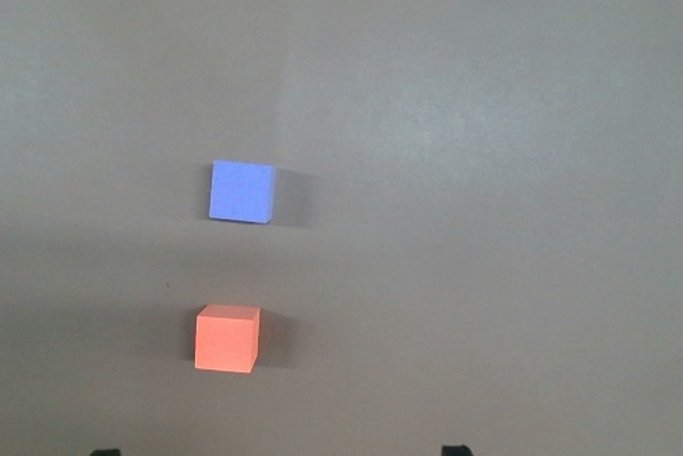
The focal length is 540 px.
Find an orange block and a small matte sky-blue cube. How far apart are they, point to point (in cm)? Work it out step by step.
Orange block: pixel (226, 340), depth ≈ 58.9 cm
Small matte sky-blue cube: pixel (241, 194), depth ≈ 56.3 cm
Gap across the image ≈ 15.8 cm
Depth gap = 58.9 - 56.3 = 2.6 cm
Straight-line distance = sqrt(gap across the image^2 + depth gap^2) = sqrt(15.8^2 + 2.6^2) = 16.0 cm
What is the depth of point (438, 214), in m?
0.618
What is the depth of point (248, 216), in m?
0.567
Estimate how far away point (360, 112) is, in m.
0.603
